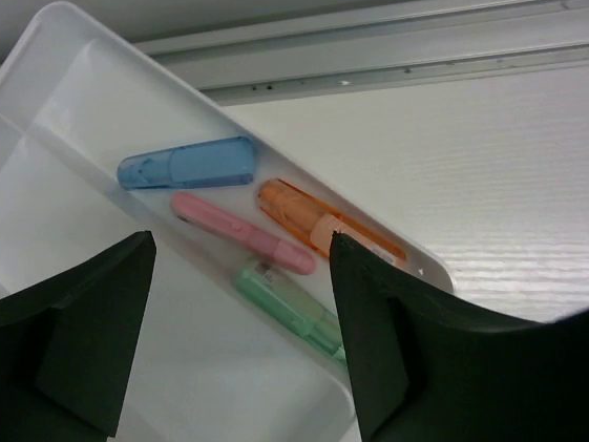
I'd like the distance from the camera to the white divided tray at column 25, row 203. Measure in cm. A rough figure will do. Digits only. 27
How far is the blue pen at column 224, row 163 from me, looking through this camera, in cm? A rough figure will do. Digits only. 23
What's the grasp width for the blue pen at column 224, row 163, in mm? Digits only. 25
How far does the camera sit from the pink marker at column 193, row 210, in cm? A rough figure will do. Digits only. 23
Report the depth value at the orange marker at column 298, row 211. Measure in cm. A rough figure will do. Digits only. 22
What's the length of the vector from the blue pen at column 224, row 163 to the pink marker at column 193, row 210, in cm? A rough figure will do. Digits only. 3
